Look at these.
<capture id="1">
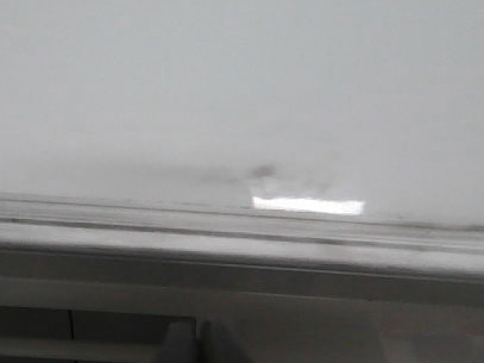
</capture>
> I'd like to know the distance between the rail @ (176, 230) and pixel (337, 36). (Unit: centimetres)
9.9
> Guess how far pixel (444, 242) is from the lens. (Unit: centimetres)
22.1
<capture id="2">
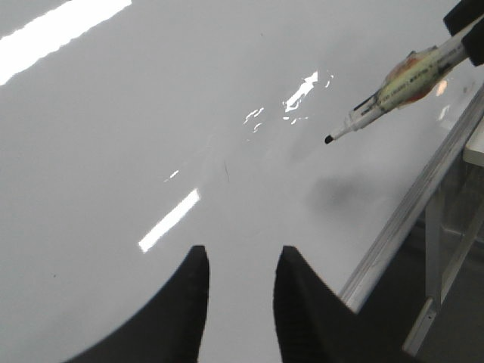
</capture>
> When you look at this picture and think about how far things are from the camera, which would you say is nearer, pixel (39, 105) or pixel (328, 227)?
pixel (39, 105)
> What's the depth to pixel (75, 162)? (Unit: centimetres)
22.3
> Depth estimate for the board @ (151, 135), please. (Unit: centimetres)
24.6
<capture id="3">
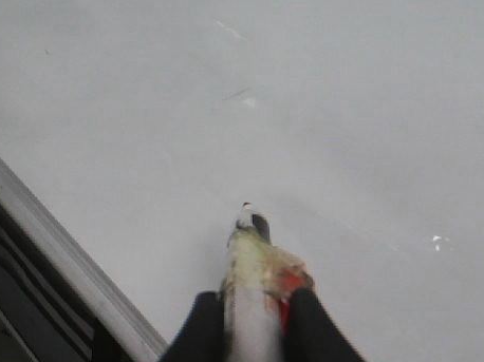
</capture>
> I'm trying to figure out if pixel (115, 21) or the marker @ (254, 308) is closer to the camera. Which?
marker @ (254, 308)
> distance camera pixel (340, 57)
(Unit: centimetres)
27.7
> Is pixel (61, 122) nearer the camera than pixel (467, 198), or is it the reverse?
pixel (467, 198)
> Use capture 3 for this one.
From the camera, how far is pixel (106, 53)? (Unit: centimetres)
31.6
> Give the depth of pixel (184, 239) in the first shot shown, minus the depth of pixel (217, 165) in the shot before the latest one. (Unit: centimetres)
-4.8
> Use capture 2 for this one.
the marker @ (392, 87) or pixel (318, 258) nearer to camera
marker @ (392, 87)
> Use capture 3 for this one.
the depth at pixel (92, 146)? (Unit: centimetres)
30.0
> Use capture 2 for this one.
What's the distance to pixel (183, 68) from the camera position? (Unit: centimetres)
26.6
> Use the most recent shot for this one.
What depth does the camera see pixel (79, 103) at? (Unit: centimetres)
30.9
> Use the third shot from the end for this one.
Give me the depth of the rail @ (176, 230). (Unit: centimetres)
21.5
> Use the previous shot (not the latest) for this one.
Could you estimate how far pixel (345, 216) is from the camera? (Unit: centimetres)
29.7
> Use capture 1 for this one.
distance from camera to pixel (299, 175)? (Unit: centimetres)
22.6
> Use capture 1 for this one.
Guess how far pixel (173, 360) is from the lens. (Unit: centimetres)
9.3
